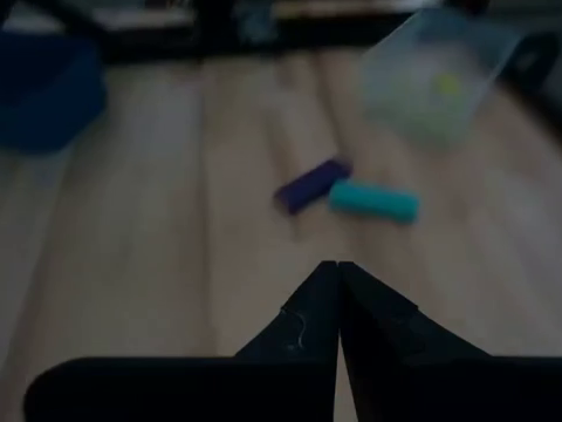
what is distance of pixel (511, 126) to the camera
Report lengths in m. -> 0.420 metres.
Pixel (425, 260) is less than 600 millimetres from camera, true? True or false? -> True.
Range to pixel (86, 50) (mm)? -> 413 millimetres.
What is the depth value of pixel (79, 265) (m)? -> 0.311 metres.
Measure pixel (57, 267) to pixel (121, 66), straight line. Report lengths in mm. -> 330 millimetres.
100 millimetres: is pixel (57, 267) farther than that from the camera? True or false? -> True.
